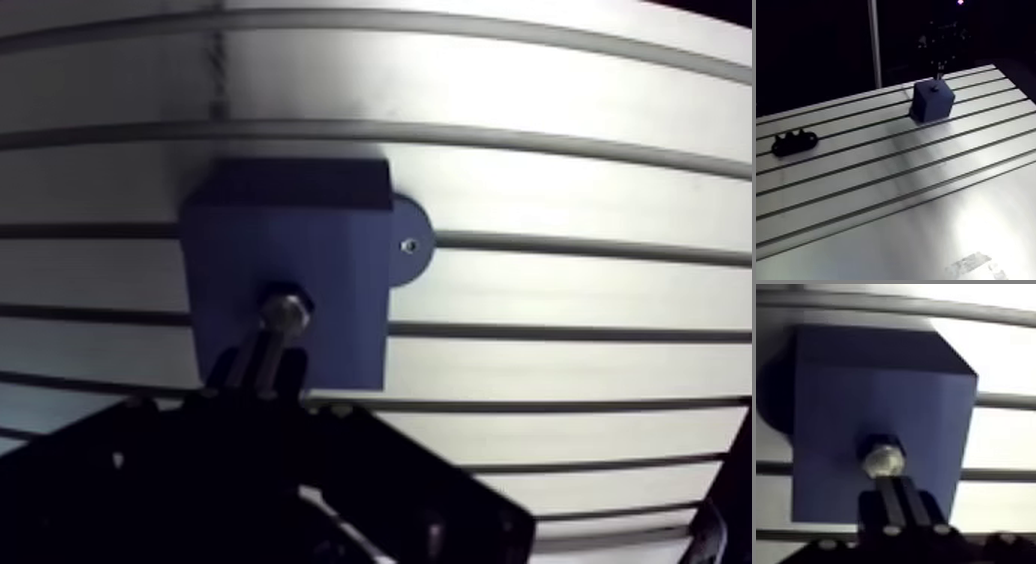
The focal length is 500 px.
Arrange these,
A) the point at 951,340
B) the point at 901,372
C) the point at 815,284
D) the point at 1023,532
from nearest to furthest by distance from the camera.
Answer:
the point at 901,372
the point at 815,284
the point at 951,340
the point at 1023,532

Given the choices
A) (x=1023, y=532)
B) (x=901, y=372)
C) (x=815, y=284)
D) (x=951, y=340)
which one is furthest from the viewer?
(x=1023, y=532)

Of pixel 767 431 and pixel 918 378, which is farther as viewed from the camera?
pixel 767 431

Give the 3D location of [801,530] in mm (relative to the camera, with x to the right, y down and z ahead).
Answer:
(-59, 68, 307)

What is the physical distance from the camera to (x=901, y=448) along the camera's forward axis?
0.204 meters

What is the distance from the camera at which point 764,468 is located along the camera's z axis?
0.286 m

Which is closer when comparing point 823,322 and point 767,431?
point 823,322

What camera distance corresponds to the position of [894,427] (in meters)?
0.204

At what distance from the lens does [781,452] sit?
27.9 cm

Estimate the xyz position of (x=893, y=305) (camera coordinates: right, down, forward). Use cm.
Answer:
(0.0, -6.3, 25.9)

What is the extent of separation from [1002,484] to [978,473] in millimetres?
19

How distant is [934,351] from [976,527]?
0.146m

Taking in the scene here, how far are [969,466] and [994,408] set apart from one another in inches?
1.56

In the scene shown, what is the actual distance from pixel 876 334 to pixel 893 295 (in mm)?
26

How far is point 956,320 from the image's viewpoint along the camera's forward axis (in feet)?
0.859

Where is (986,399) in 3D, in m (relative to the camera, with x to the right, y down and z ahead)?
(0.054, -0.015, 0.290)

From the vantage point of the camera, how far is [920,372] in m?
0.196

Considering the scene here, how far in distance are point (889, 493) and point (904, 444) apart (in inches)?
1.90

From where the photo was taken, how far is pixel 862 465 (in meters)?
0.205

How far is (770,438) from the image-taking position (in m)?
0.274

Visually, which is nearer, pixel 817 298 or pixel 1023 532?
pixel 817 298

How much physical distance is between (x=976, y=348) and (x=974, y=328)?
0.012m

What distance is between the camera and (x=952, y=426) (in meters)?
0.208
